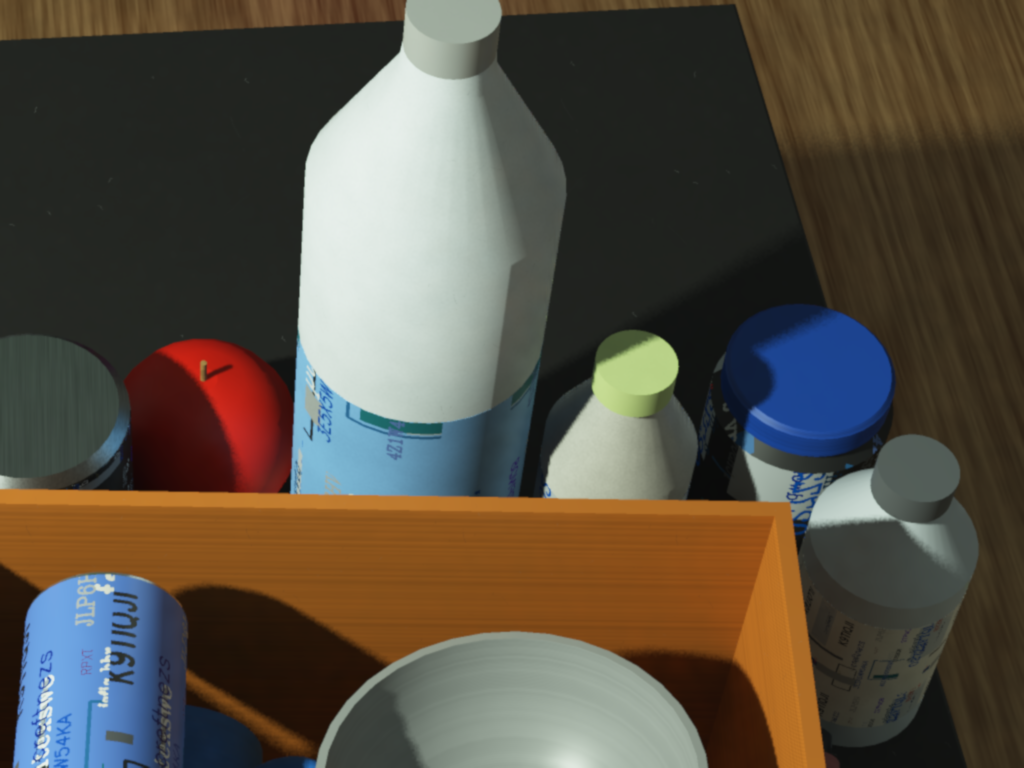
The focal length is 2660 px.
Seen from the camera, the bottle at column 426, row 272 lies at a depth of 866 millimetres.
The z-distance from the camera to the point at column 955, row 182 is 2143 millimetres.
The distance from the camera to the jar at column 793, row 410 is 1003 millimetres.
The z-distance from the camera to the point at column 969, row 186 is 2142 millimetres.
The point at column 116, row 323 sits 1140 millimetres from the camera.
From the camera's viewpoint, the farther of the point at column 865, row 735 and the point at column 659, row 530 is the point at column 865, row 735.
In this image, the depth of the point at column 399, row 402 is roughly 919 millimetres.
